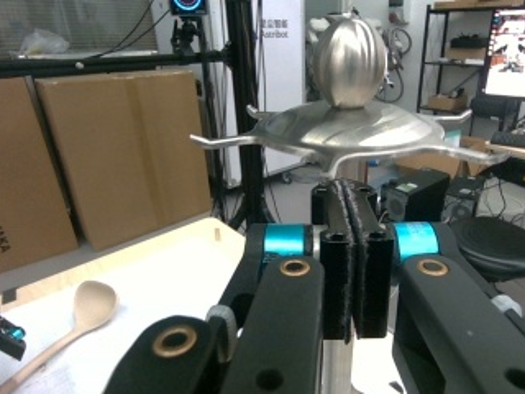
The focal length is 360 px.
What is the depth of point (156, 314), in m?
0.595
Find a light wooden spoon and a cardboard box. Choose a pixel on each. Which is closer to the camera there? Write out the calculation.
Light wooden spoon: at (94, 297), depth ≈ 58.7 cm
Cardboard box: at (123, 115), depth ≈ 186.6 cm
Comparison: 58.7 < 186.6
Closer to the camera: light wooden spoon
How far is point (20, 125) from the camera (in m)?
1.655
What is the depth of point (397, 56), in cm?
342.4
